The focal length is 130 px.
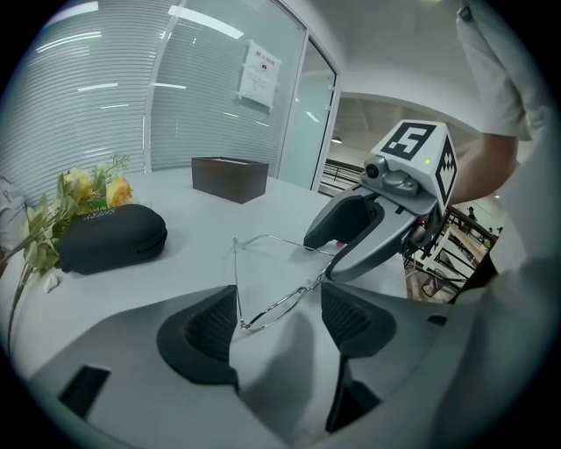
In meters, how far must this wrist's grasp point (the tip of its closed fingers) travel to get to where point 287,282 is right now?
0.044

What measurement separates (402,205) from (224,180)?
34.9 cm

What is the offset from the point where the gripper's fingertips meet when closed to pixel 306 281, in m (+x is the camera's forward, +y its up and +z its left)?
(0.044, -0.021, -0.025)

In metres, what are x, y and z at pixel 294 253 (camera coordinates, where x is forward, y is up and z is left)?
(0.199, -0.048, -0.022)

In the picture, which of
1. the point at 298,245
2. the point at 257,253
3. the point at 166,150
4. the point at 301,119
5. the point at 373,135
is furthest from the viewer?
the point at 373,135

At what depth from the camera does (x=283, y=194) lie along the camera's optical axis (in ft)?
1.541

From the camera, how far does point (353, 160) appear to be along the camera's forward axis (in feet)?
12.129

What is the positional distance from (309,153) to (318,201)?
5.391ft

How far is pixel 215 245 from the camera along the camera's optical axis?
18.0 centimetres

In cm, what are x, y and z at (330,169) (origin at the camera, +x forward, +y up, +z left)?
(289.8, 123.9, -118.3)

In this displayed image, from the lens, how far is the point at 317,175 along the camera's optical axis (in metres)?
2.161

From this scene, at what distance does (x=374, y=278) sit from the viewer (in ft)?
0.558

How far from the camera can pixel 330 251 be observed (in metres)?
0.218

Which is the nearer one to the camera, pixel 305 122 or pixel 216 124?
pixel 216 124

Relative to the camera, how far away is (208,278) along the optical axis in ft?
0.434

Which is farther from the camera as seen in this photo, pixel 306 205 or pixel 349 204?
pixel 306 205

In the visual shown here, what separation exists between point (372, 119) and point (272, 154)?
397.3 centimetres

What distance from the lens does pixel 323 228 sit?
0.537 ft

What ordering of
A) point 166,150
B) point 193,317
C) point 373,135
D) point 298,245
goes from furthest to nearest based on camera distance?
point 373,135
point 166,150
point 298,245
point 193,317

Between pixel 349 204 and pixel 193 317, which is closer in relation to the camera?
pixel 193 317

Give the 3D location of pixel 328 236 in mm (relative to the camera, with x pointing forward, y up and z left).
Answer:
(172, -19, -65)

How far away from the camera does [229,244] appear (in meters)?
0.190

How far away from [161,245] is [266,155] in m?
1.211

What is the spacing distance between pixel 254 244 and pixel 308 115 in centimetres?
187.7

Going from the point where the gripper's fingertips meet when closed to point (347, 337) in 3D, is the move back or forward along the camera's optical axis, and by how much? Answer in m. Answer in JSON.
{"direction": "back", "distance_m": 0.054}

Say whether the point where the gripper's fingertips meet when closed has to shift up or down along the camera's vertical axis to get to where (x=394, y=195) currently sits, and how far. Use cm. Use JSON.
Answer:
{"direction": "up", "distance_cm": 8.2}

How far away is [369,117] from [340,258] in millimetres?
4850
